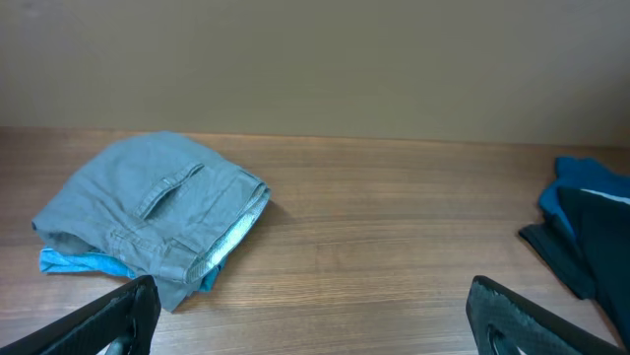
Q1. I'm wondering whether the grey cloth is less wide than 16 inches. (Y/N)
A1. Y

Q2. Estimate how far from the lens the grey cloth is. Measure in inches.
A2. 18.6

